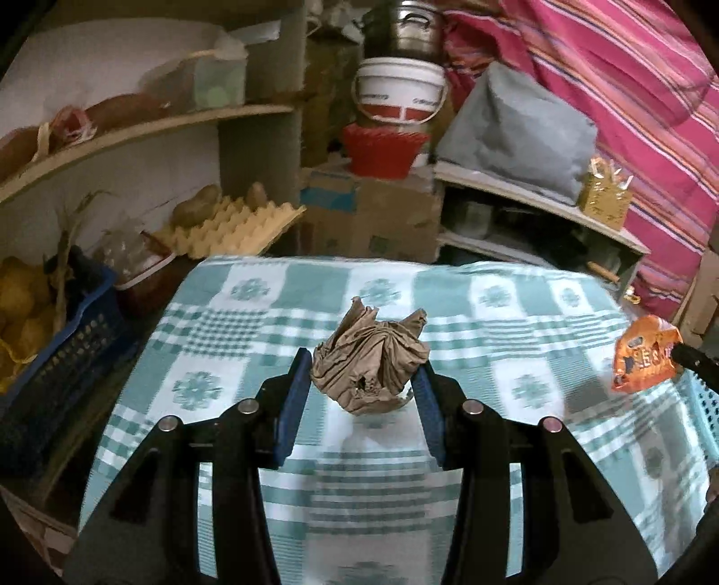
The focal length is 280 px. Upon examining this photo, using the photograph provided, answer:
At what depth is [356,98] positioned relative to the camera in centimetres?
77.9

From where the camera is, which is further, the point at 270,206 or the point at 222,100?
the point at 270,206

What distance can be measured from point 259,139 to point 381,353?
0.697 meters

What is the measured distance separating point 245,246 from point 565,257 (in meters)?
0.897

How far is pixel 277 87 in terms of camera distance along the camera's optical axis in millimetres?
516

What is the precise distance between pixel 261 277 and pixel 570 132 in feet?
2.882

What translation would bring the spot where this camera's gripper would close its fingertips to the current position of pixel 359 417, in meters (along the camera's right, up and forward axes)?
(0.000, -0.071, 0.076)

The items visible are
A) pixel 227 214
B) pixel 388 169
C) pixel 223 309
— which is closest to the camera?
pixel 223 309

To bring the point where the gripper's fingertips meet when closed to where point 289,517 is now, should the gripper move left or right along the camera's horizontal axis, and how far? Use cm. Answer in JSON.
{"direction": "left", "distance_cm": 4.7}

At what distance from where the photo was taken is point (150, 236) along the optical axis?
0.410 meters

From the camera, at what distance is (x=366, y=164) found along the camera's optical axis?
0.671 m

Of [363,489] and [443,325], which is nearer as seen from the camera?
[363,489]

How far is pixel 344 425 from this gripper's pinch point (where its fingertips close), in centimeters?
10.3

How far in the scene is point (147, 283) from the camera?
338 millimetres

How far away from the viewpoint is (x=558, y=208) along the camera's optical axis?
0.602 m

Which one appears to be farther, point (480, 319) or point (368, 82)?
point (368, 82)

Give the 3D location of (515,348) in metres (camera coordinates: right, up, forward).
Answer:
(0.175, -0.070, 0.272)

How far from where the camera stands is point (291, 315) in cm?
29.5

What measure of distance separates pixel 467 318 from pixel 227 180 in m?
0.737

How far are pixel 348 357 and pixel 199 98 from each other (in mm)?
524

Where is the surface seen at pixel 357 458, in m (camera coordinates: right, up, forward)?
(-0.002, -0.127, 0.177)

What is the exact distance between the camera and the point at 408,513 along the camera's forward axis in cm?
14.1

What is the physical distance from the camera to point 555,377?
23.7 cm

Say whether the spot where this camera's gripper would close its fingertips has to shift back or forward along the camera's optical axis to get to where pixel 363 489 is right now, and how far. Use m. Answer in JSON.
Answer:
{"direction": "forward", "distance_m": 0.026}

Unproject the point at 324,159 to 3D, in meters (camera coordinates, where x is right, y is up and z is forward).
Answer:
(-0.108, 0.393, 0.796)

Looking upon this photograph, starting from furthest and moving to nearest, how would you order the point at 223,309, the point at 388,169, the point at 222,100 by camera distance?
the point at 388,169, the point at 222,100, the point at 223,309

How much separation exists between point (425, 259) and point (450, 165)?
37.2 centimetres
